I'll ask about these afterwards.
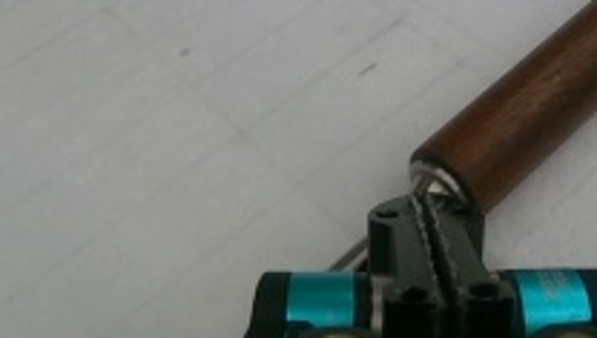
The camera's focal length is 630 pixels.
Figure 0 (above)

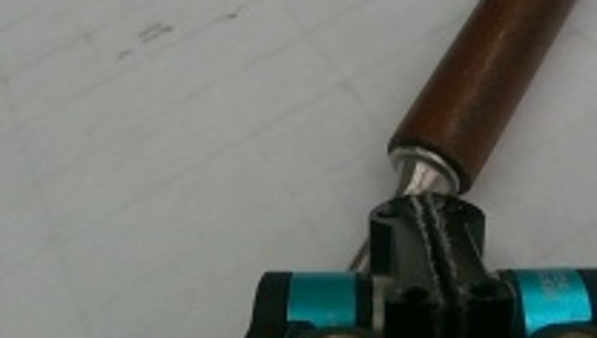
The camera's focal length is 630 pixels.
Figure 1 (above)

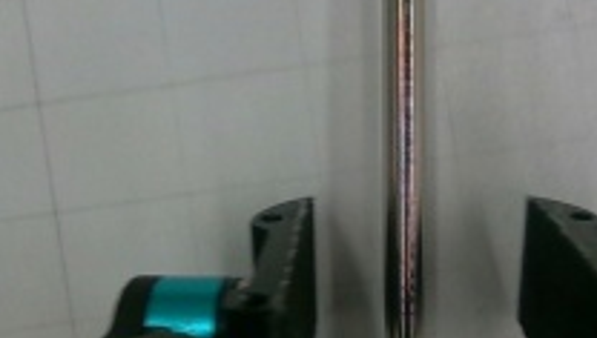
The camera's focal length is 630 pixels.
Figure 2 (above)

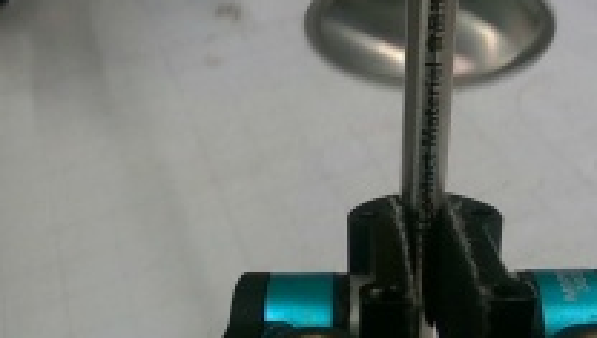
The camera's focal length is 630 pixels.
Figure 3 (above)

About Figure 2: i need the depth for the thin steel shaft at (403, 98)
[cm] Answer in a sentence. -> It's about 10.8 centimetres away.
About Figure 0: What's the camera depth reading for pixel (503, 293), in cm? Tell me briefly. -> Approximately 6.9 centimetres.
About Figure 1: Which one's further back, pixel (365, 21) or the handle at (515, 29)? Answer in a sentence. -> Pixel (365, 21) sits farther back.
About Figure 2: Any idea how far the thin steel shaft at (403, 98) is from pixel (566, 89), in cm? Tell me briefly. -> roughly 2.8 centimetres
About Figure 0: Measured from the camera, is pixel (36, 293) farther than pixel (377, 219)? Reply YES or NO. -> YES
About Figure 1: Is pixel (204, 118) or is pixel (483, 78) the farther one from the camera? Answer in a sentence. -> It would be pixel (204, 118).
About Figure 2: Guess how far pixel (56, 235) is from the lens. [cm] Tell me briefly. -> Close to 11.4 centimetres.
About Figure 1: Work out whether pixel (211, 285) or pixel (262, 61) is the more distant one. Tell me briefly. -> Farther: pixel (262, 61)
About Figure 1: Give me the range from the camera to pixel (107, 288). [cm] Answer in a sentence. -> It's about 12.2 centimetres away.
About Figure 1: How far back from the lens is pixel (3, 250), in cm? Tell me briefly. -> Roughly 13.4 centimetres.
